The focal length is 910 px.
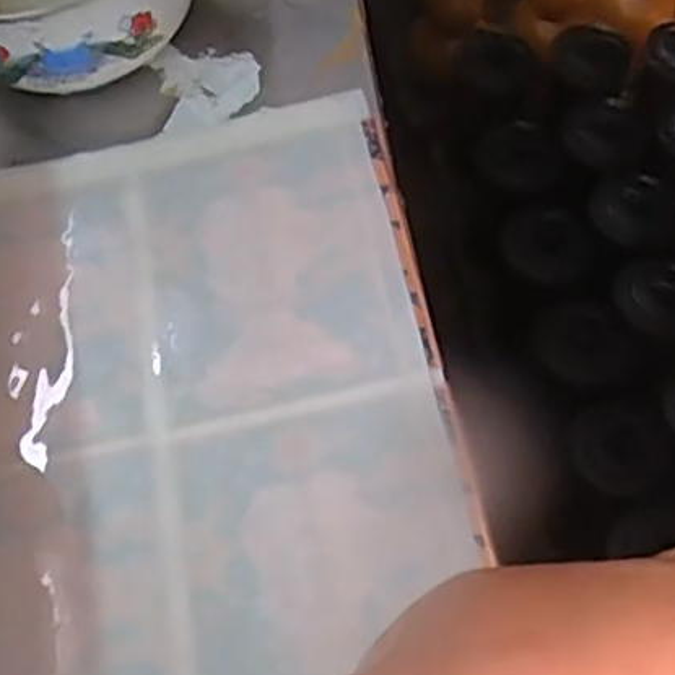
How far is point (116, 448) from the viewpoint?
14.55 inches

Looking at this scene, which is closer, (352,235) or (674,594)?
(674,594)

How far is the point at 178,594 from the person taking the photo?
33.5 centimetres

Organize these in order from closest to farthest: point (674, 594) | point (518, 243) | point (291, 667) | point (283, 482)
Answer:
1. point (674, 594)
2. point (291, 667)
3. point (283, 482)
4. point (518, 243)

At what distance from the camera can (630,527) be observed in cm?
73.9

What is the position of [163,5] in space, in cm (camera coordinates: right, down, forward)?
(-8.5, -16.2, 44.6)

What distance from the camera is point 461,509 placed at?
1.108 feet

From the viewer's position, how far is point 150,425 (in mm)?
372

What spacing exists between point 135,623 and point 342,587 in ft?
0.247

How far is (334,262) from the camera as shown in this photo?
39.5 cm

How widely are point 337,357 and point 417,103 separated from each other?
78.5 centimetres

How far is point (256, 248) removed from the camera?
40.8 cm

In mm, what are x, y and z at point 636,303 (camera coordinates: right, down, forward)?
(249, -29, 754)

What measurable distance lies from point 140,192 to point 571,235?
1.498 feet

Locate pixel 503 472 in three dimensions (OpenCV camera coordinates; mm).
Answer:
(146, 118, 798)

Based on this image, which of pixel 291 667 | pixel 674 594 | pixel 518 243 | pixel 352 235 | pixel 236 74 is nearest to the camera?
pixel 674 594

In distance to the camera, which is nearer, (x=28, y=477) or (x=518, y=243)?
(x=28, y=477)

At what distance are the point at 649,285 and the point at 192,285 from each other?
18.58 inches

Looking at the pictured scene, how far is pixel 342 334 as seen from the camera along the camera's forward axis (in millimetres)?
378

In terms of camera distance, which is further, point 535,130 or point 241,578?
point 535,130

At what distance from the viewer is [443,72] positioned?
1.024 m

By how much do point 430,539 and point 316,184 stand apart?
0.564 ft

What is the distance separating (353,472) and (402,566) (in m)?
0.041
